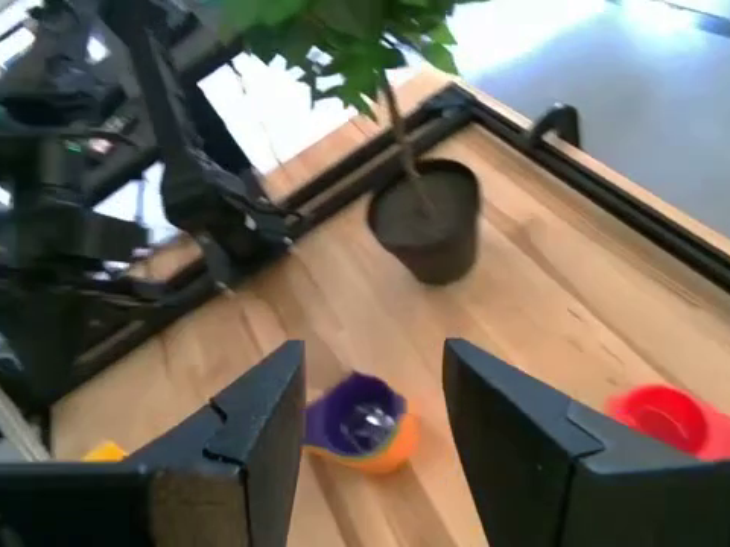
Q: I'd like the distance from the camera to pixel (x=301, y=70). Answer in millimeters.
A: 346 mm
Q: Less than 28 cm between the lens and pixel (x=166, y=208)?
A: no
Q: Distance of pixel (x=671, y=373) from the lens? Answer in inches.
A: 17.0 in
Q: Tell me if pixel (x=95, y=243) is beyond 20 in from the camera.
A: no
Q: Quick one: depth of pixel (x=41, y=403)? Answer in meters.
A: 0.659 m
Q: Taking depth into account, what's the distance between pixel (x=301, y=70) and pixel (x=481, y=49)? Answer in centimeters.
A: 221.6 cm
